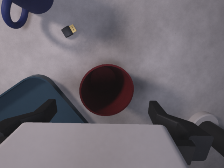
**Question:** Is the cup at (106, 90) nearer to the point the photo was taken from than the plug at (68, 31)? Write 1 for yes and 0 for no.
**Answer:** 0

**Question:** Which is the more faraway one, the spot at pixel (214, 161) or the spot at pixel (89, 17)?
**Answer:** spot at pixel (214, 161)

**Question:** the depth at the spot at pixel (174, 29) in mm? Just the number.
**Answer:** 295

